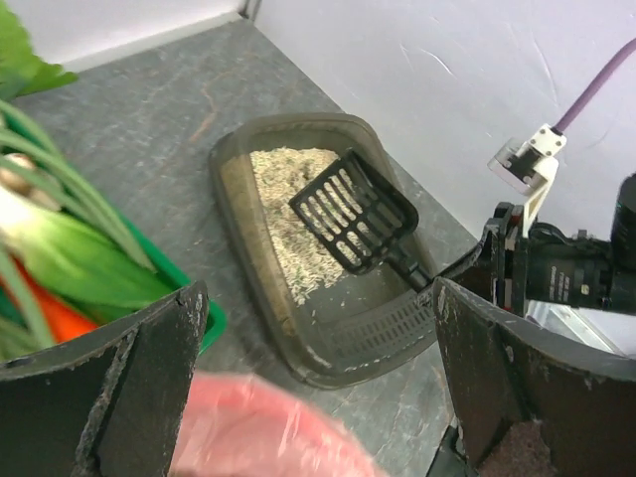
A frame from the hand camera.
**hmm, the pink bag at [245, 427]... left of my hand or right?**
left

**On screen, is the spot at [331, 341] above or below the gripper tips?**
below

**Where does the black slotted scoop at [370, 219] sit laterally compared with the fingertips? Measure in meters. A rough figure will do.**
right: 0.05 meters

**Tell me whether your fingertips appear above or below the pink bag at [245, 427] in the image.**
above

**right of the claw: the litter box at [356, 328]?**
yes

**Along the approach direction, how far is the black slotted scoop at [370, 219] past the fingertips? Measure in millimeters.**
204 millimeters

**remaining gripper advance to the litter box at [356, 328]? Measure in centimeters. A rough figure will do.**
13 centimeters

